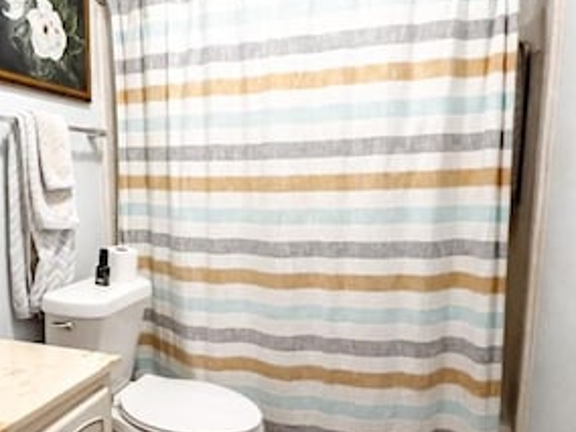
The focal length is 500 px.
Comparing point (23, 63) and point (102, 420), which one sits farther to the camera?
point (23, 63)

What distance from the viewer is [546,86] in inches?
66.8

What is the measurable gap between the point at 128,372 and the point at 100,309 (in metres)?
0.35

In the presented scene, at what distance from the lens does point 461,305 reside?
1.71 metres

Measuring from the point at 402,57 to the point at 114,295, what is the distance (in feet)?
3.78

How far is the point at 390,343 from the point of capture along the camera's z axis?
1747 mm

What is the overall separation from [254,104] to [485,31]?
0.72m

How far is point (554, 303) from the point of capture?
5.02ft

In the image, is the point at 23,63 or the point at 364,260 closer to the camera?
the point at 23,63

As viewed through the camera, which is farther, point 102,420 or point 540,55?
point 540,55

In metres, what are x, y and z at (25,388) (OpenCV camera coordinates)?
(-0.48, 0.31, 0.82)

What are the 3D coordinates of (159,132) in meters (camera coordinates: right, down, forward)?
(-0.50, -0.31, 1.84)

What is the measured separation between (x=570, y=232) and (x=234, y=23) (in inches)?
47.0

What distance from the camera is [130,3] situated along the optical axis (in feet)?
6.02

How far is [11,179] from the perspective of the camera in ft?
4.34

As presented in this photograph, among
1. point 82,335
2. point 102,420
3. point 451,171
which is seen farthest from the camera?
point 451,171

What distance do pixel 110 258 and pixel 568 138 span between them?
4.39 feet

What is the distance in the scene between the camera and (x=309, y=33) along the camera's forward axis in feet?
5.70

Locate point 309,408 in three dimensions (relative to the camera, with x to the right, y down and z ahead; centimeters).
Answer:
(5, 69, 179)

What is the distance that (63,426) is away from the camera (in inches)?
32.8

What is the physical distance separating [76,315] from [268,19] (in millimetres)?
1159

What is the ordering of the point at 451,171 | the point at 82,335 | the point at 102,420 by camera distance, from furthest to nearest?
the point at 451,171, the point at 82,335, the point at 102,420

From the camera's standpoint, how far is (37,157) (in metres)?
1.36
